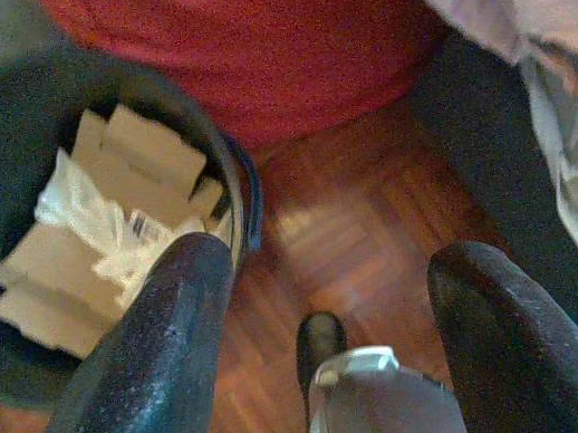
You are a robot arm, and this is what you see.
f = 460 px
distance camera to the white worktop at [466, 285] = No white worktop in this image.
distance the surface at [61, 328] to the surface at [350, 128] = 44.2 centimeters.
